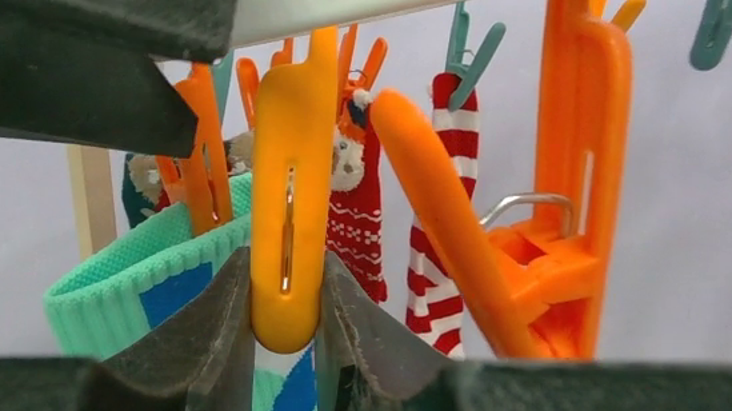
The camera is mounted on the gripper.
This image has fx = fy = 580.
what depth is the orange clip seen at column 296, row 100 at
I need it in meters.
0.113 meters

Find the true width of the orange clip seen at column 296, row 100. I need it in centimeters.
1.6 centimeters

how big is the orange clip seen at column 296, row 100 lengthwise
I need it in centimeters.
5.8 centimeters

